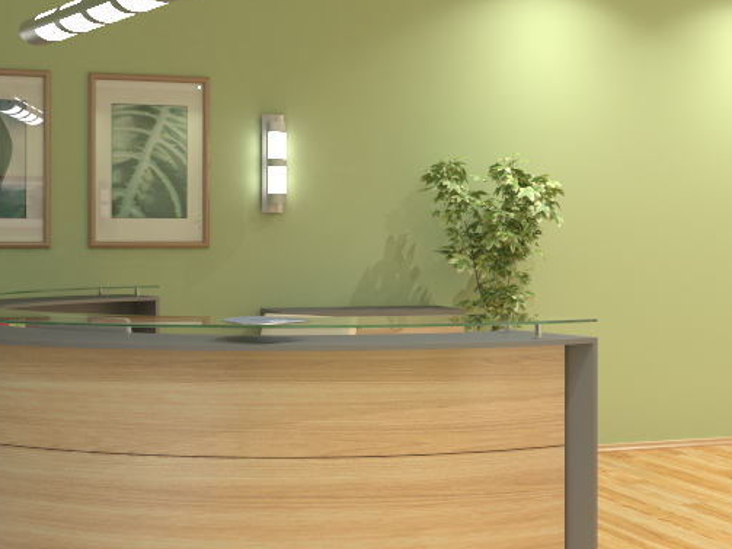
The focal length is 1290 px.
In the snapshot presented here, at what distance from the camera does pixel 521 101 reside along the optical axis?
26.9 ft

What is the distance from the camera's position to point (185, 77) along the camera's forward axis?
24.4ft

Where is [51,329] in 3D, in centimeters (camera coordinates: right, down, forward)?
(-109, 19, 446)

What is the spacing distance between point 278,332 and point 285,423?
1.87 m

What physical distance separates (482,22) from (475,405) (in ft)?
14.8

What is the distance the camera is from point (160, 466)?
13.0 ft

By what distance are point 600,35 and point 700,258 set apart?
164 cm

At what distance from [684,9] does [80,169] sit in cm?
412

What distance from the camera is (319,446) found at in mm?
3940

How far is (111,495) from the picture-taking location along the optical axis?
4.01m

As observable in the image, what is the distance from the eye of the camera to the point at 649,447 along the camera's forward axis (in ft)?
28.0

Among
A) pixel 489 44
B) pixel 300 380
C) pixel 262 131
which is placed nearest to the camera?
pixel 300 380

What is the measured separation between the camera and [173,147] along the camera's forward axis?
24.5 feet

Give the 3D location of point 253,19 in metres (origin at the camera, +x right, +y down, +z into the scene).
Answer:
(-0.66, -1.51, 7.59)

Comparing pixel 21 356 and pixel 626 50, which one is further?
pixel 626 50

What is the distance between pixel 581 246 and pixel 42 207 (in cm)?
340

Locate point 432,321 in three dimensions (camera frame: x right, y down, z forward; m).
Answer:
(0.21, 0.15, 4.04)

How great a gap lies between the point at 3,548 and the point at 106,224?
3387 millimetres

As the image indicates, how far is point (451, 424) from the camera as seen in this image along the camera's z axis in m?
4.02

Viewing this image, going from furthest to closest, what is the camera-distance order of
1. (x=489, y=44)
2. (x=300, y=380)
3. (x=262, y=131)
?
(x=489, y=44) > (x=262, y=131) > (x=300, y=380)

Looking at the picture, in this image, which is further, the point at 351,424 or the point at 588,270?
the point at 588,270

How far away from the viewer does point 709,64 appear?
340 inches

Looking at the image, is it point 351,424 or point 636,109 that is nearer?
point 351,424
